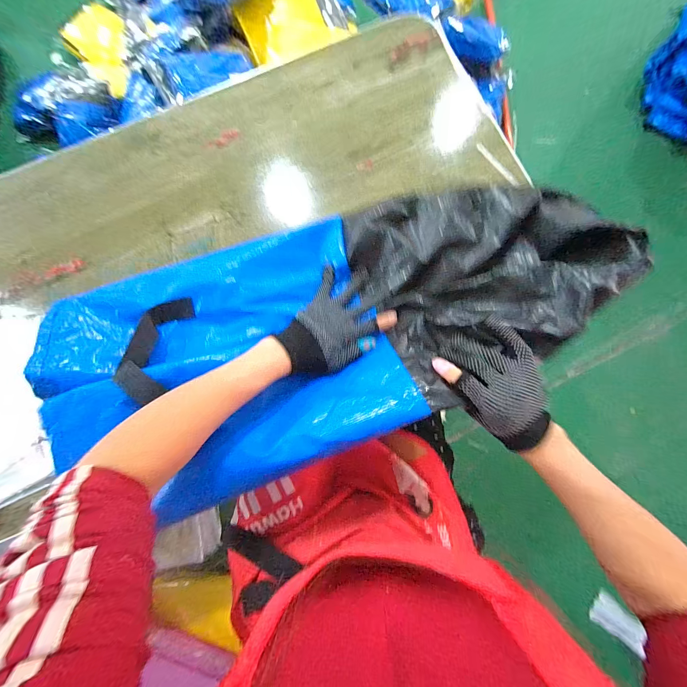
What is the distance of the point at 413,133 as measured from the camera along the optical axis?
0.491m

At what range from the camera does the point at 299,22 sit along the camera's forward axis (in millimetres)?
768

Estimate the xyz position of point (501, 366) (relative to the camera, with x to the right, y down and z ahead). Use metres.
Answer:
(0.177, 0.026, 0.332)

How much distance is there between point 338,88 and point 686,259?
122.5cm

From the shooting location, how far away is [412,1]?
0.901 m

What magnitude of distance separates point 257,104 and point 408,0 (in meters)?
0.812

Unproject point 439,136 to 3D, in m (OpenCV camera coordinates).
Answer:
(0.158, -0.341, 0.488)

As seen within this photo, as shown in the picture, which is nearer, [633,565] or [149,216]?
[633,565]

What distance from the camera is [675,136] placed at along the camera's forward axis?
2.934ft

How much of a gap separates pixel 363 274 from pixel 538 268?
0.728 ft

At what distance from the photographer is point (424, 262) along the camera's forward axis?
15.85 inches

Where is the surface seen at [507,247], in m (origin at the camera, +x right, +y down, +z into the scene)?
(0.211, -0.123, 0.381)

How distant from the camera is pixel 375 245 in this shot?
0.422m

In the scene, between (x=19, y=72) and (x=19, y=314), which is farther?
(x=19, y=72)

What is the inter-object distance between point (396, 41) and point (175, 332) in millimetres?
617

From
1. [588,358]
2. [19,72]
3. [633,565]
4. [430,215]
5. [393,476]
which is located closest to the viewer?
[633,565]

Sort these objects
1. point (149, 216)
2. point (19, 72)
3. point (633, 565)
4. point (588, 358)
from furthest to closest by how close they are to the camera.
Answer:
point (19, 72) → point (588, 358) → point (149, 216) → point (633, 565)

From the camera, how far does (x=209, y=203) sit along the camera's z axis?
1.632 feet

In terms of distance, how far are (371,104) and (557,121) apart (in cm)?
91.3

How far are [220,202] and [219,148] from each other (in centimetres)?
10.8

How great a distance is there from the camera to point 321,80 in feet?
1.691

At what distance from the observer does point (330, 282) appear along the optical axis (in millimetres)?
445

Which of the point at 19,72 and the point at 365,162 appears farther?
the point at 19,72
